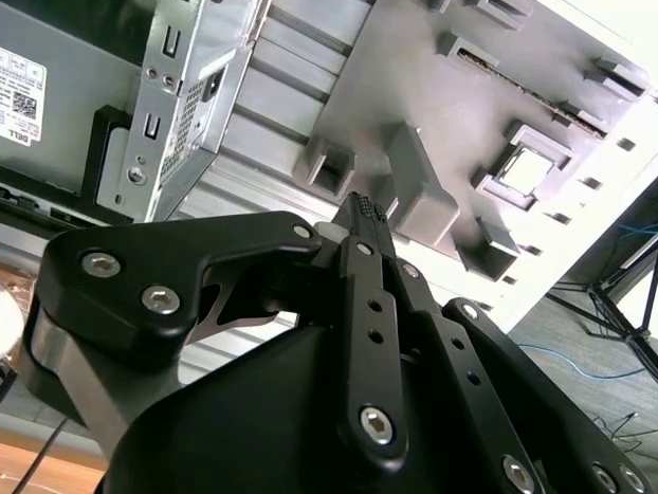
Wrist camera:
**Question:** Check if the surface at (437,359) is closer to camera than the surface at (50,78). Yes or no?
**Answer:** yes

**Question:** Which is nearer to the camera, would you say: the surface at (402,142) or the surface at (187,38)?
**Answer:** surface at (187,38)

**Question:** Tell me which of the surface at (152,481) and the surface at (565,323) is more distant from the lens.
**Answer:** surface at (565,323)

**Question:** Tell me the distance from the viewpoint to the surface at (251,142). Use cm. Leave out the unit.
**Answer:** 36

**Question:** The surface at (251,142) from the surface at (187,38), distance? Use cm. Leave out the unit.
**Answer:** 20

